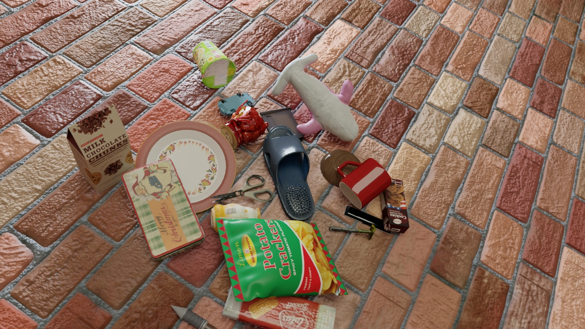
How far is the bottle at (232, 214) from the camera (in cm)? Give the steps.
Opposite edges: (211, 224), (259, 209)
Actual span ≈ 11.2 cm
Span in pixels = √((259 - 211)² + (224 - 209)²) = 50 px
Focal length ≈ 420 px
Distance from the camera = focal length × actual span / span in pixels = 420 × 11.2 / 50 = 94.1 cm
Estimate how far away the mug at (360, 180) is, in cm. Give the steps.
Opposite edges: (344, 195), (381, 165)
Actual span ≈ 11.8 cm
Span in pixels = √((381 - 344)² + (195 - 165)²) = 48 px
Distance from the camera = focal length × actual span / span in pixels = 420 × 11.8 / 48 = 103.2 cm
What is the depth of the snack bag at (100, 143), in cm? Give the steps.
Opposite edges: (87, 116), (117, 182)
Actual span ≈ 15.2 cm
Span in pixels = √((117 - 87)² + (182 - 116)²) = 72 px
Distance from the camera = focal length × actual span / span in pixels = 420 × 15.2 / 72 = 88.7 cm
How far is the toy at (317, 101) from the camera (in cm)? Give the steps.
Opposite edges: (270, 92), (353, 92)
Actual span ≈ 22.2 cm
Span in pixels = 353 - 270 = 83 px
Distance from the camera = focal length × actual span / span in pixels = 420 × 22.2 / 83 = 112.3 cm
